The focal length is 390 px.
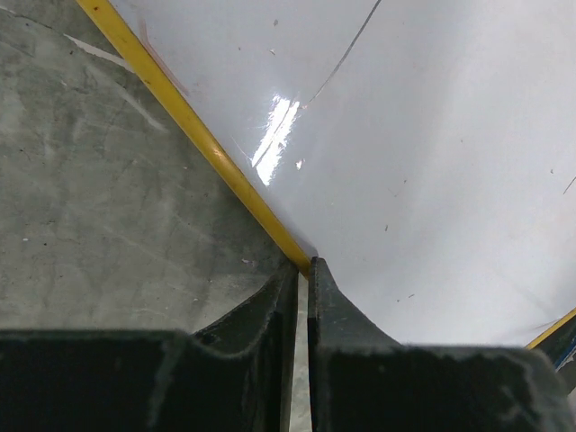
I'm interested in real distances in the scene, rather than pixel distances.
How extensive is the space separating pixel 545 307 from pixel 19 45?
278 millimetres

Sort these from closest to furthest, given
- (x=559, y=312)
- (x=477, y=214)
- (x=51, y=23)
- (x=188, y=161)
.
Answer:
(x=51, y=23)
(x=188, y=161)
(x=477, y=214)
(x=559, y=312)

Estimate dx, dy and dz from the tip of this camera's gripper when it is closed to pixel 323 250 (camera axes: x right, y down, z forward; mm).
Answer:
(8, -5, 1)

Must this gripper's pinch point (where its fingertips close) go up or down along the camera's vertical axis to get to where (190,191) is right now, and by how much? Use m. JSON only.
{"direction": "up", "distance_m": 0.026}

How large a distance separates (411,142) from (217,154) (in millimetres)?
70

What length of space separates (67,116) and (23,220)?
3.2 cm

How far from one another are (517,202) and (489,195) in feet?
0.069

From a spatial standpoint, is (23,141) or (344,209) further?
(344,209)

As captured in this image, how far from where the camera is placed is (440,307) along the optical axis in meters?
0.192

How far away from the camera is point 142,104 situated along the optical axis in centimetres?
10.8

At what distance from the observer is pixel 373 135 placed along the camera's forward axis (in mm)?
133

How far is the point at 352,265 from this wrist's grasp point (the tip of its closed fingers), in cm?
2.3

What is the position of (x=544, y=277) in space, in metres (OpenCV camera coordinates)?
(0.149, 0.036, 0.213)

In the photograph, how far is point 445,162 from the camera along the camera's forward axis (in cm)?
14.9

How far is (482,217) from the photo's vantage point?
0.171m

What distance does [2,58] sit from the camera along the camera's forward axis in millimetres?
94

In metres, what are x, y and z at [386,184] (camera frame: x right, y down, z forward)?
(0.038, -0.012, 0.145)

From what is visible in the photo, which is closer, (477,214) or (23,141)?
(23,141)

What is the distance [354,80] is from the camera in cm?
12.1

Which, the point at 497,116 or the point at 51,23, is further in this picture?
the point at 497,116

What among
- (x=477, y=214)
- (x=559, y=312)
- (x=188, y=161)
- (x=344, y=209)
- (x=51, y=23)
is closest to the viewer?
(x=51, y=23)

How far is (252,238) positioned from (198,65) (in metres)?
0.060

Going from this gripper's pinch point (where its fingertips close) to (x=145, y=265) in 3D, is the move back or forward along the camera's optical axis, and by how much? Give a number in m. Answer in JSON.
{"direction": "back", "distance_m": 0.019}

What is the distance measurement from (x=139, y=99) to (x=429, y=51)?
0.091 meters

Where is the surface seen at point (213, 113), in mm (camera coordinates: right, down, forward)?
(-21, -29, 113)

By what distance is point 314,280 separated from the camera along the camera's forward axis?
0.376 ft

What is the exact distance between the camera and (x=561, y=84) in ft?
0.489
